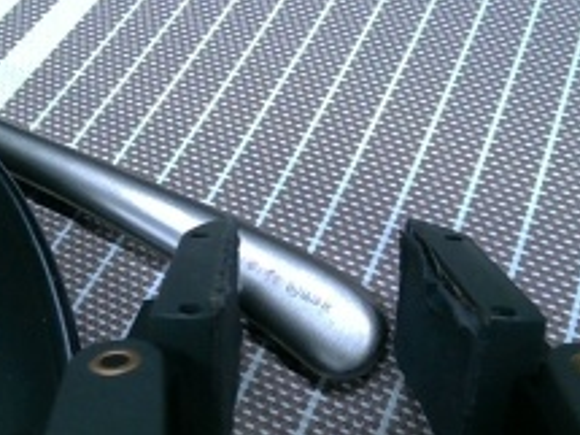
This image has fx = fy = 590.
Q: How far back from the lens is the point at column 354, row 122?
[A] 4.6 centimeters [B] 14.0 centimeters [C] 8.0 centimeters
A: [B] 14.0 centimeters
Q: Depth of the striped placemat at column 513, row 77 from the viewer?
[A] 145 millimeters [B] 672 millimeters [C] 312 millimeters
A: [A] 145 millimeters
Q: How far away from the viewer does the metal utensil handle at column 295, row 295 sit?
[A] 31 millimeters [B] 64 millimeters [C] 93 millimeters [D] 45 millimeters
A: [C] 93 millimeters
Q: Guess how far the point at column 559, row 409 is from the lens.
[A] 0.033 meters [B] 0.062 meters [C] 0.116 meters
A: [B] 0.062 meters
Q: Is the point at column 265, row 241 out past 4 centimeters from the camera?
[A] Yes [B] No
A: [A] Yes
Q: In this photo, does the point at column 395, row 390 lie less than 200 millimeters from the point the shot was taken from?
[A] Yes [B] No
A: [A] Yes
